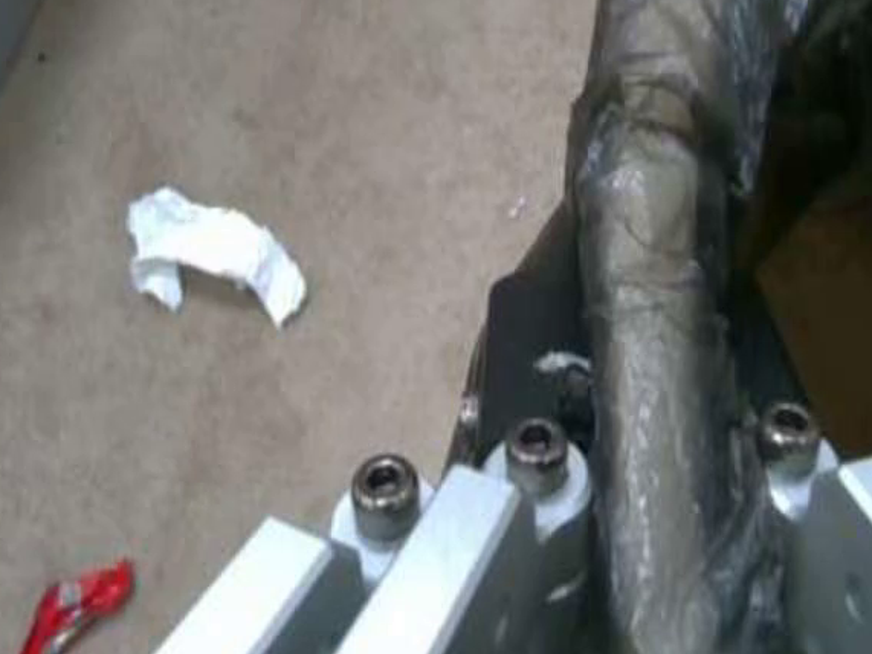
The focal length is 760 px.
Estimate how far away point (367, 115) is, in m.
0.775
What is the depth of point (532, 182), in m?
0.726
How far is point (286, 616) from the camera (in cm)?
8.2
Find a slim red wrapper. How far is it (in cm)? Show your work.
Position in the image: (71, 616)
Opposite edges: (48, 588), (82, 631)
Span in the image = √((82 - 48)² + (631 - 588)²) = 55 px
Physical span ≈ 3.4 cm
Depth = focal length · physical span / span in the image = 760 · 3.4 / 55 = 47.0 cm
